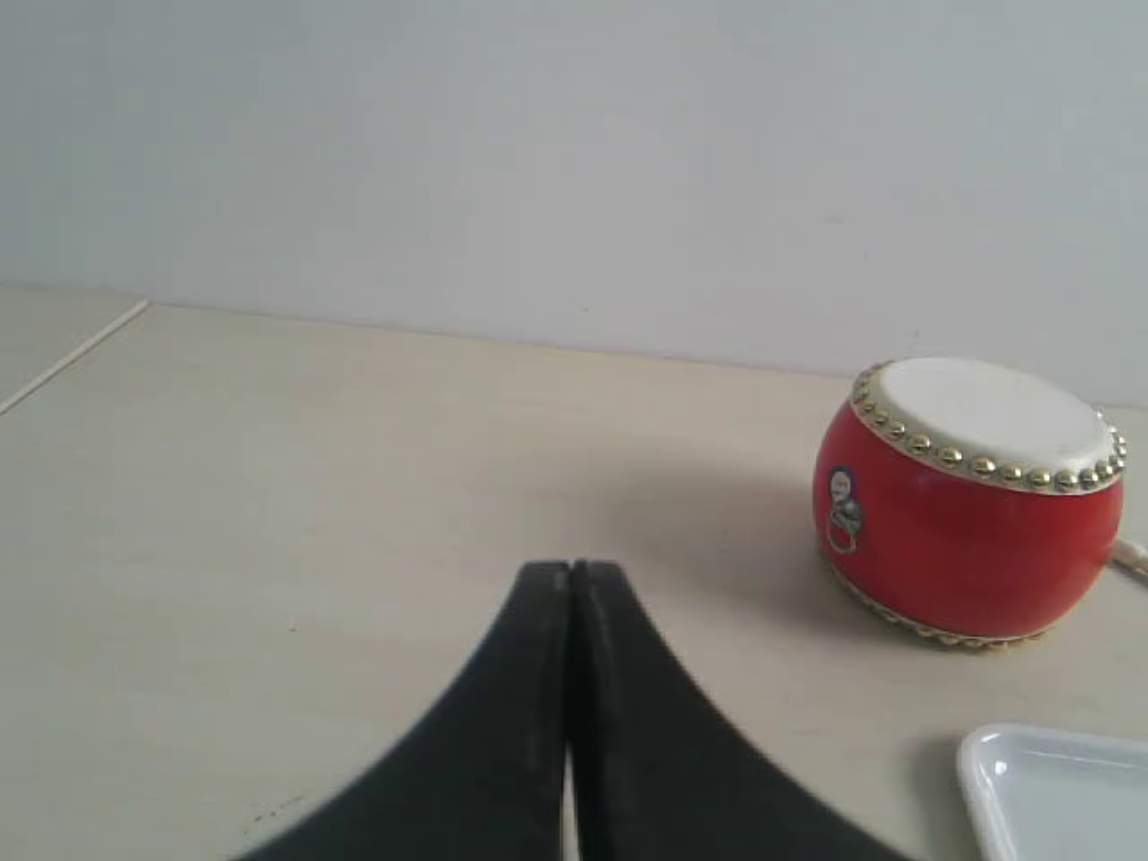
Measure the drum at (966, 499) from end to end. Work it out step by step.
Actual span ≈ 14.6 cm
Endpoints: (921, 635), (1009, 370)
Span in pixels = √((1009 - 921)² + (635 - 370)²) = 279 px
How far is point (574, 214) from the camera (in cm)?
66.8
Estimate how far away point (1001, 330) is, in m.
0.689
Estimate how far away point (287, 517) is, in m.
0.483
